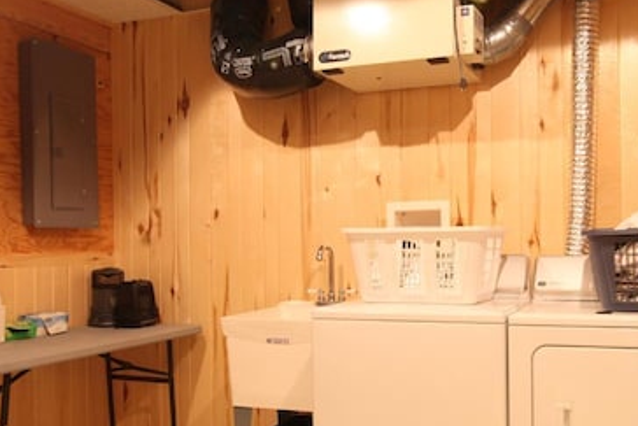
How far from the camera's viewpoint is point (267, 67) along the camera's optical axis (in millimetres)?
3135

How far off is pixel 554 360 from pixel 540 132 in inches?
46.2

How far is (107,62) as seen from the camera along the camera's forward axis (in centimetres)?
397

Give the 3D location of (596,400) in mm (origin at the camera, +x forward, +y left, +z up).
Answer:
(1997, -855, -579)

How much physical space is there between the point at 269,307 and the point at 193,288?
478mm

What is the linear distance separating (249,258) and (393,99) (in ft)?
3.56

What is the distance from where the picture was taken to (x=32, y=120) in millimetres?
3415

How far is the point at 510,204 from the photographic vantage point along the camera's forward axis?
2.93m

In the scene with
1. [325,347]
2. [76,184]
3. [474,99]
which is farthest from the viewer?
[76,184]

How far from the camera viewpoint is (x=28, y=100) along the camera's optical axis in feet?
11.2

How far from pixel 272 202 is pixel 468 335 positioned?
1.55m

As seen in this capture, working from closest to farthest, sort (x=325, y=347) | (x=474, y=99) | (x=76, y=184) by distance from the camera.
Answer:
1. (x=325, y=347)
2. (x=474, y=99)
3. (x=76, y=184)

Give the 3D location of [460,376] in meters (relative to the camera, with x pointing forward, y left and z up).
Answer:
(2.19, -0.46, -0.54)

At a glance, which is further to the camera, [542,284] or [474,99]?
[474,99]

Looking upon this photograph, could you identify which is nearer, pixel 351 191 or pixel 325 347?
pixel 325 347

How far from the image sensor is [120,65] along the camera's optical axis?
13.0 feet

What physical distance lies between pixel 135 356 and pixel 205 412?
0.52 metres

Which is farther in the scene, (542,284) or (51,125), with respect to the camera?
(51,125)

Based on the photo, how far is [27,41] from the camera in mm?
3448

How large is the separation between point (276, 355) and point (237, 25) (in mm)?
1546

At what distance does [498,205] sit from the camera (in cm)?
296

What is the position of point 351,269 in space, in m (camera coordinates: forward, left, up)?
(3.26, -0.16, -0.27)

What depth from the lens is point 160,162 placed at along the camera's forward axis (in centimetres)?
382
